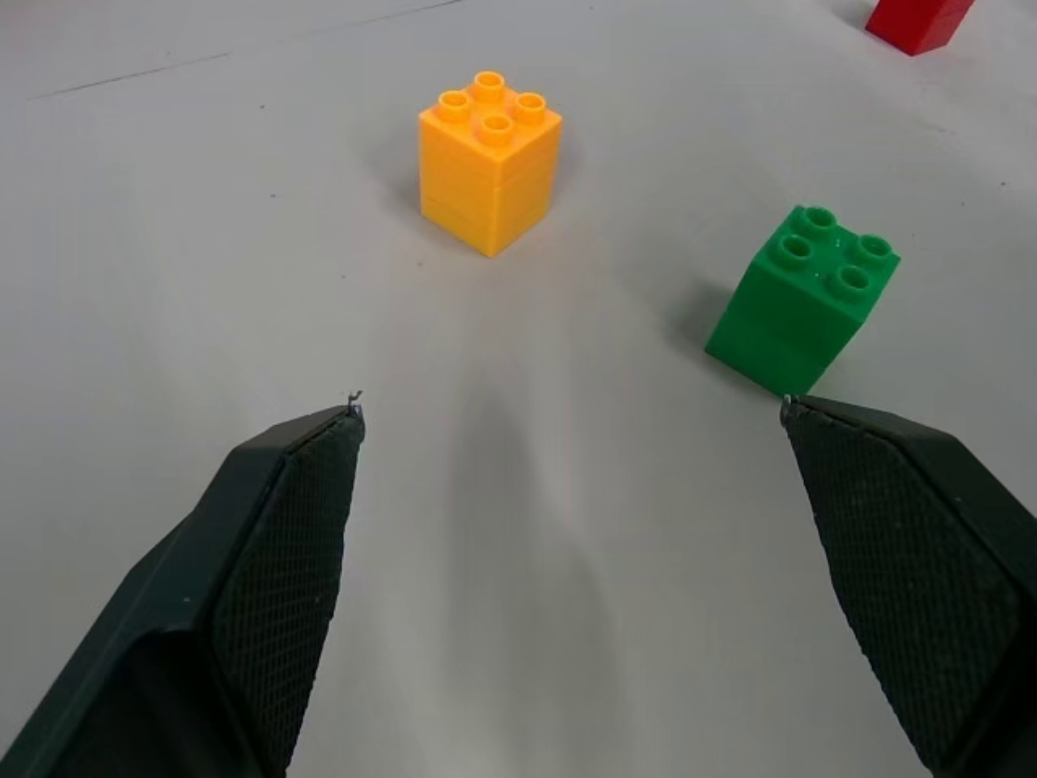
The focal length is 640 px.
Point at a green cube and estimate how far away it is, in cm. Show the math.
Pixel: (804, 300)
Endpoints: (753, 382), (845, 229)
Size in pixels = √((845 - 753)² + (382 - 229)²) = 179 px
Physical size ≈ 4.7 cm
Distance from the camera = focal length · physical size / size in pixels = 640 · 4.7 / 179 = 16.8 cm
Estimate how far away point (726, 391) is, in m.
0.18
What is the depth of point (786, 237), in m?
0.16
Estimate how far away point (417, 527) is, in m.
0.15
